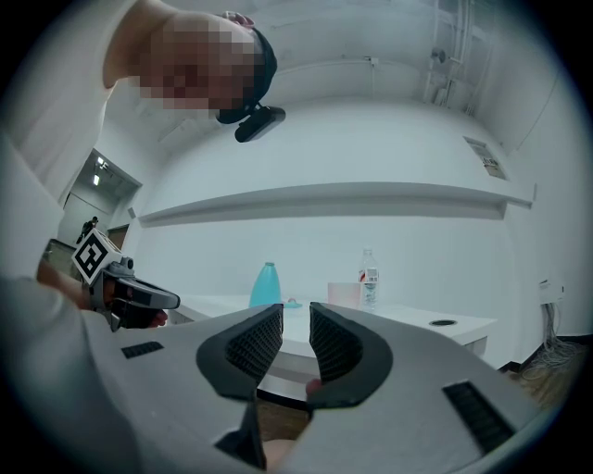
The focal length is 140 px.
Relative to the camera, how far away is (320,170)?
0.946 m

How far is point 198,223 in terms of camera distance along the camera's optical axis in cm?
135.1

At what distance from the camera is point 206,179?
1.352m

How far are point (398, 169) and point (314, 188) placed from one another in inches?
24.34

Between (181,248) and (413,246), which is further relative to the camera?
(181,248)

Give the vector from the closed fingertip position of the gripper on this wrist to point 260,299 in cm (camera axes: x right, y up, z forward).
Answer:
(-7.6, -10.2, 21.0)

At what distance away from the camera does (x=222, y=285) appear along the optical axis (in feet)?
3.312

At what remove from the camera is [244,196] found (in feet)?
3.705

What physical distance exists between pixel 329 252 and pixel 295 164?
725 millimetres

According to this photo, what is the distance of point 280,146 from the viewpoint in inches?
46.48

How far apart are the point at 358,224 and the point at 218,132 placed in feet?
8.251

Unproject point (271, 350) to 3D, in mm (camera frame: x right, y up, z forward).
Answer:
(-17, -82, 83)

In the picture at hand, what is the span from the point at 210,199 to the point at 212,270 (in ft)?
2.185

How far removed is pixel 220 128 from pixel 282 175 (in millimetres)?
2024

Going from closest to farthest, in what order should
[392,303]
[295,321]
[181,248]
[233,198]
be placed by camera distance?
[295,321] < [392,303] < [233,198] < [181,248]

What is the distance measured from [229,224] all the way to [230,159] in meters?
0.752

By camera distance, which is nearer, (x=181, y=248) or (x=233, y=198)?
(x=233, y=198)

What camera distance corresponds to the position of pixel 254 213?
1.175 meters

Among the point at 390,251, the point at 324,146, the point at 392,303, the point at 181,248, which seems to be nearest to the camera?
the point at 392,303

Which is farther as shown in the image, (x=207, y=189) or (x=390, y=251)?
(x=207, y=189)

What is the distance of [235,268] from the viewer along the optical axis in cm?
103.5

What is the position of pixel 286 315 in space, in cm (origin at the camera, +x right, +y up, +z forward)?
(-2.4, -23.2, 37.3)

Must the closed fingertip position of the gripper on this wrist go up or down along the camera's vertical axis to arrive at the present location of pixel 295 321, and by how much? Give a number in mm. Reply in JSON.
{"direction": "down", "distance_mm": 159}

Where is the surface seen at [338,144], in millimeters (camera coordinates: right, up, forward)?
(358, 744, 1001)

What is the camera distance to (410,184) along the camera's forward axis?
0.748 m

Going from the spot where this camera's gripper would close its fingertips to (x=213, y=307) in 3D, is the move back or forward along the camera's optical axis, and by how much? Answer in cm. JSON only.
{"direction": "forward", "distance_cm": 21.7}

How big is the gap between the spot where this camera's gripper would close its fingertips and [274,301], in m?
0.252
